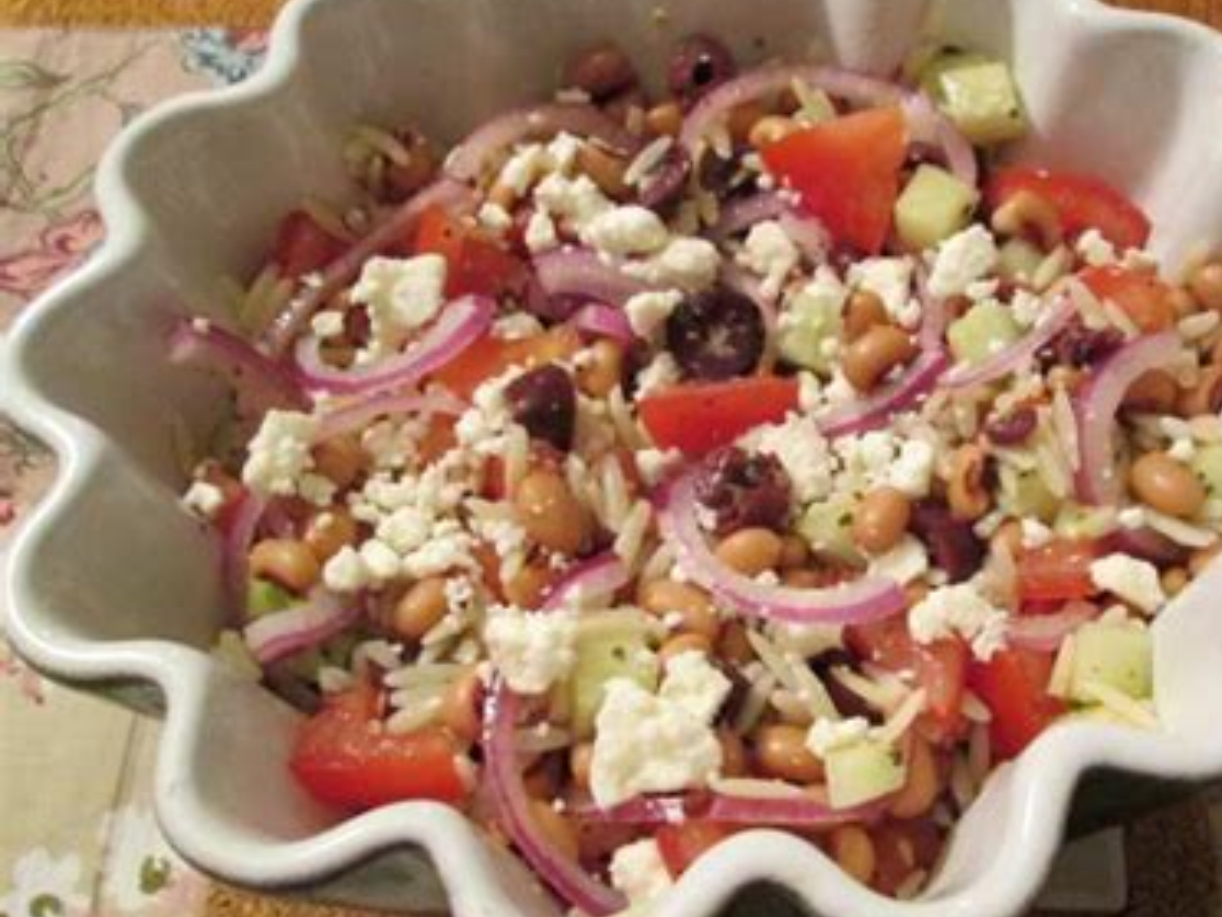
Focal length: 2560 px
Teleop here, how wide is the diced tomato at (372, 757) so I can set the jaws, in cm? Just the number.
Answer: 2.1
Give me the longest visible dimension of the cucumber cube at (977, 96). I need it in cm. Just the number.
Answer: 2.2
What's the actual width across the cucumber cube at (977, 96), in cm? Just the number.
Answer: 1.6
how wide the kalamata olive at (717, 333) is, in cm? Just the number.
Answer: 1.8
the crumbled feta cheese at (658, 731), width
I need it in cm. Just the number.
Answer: 2.3
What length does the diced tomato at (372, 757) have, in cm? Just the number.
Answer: 3.0
